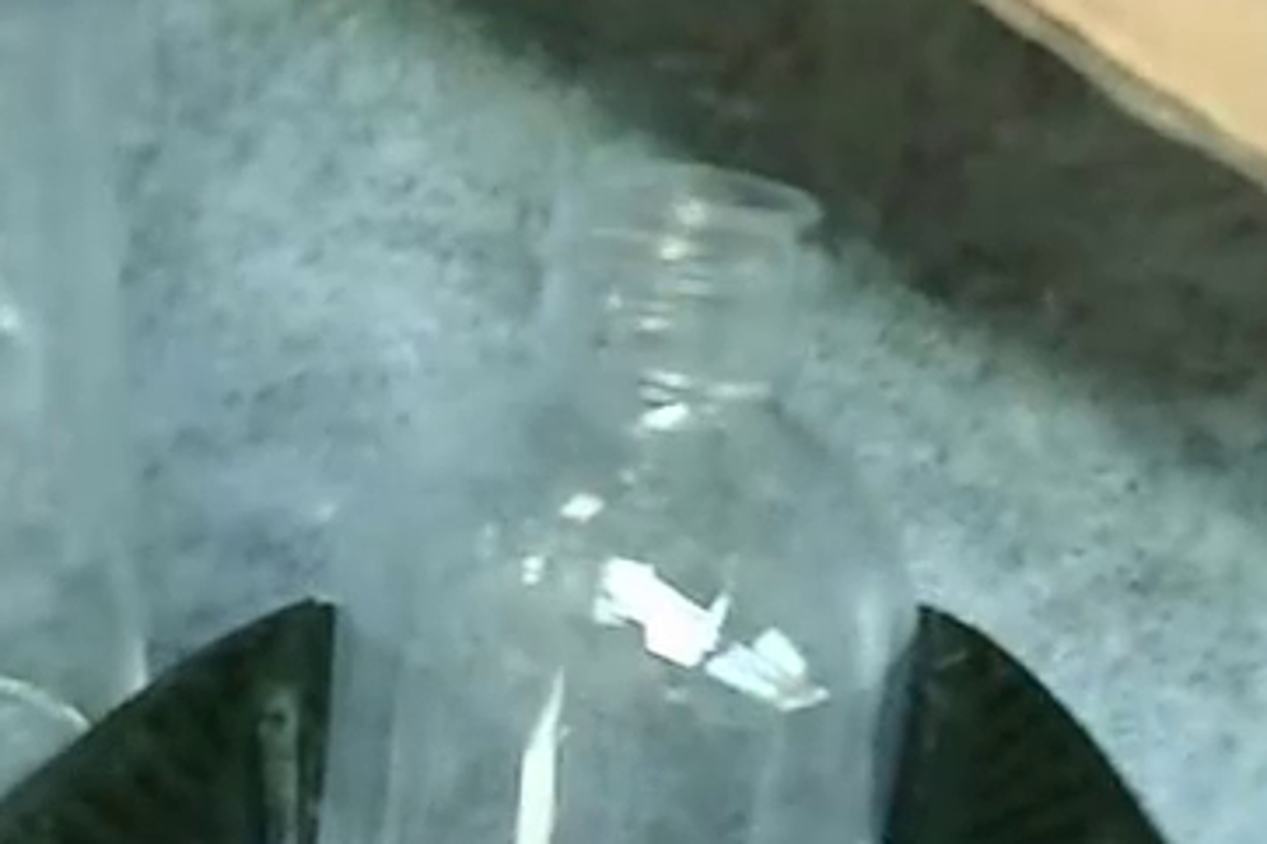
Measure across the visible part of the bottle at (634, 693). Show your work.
True span ≈ 4.1 cm
Opposite edges: (342, 667), (869, 714)
Span in pixels = sqrt((869 - 342)^2 + (714 - 667)^2) = 529 px
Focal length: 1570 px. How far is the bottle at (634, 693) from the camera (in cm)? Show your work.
Depth = focal length * true span / span in pixels = 1570 * 4.1 / 529 = 12.2 cm
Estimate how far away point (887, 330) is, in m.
0.12
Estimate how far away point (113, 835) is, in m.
0.10
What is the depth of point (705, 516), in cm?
12.0
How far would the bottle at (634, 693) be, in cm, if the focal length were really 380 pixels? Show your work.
Depth = focal length * true span / span in pixels = 380 * 4.1 / 529 = 2.9 cm
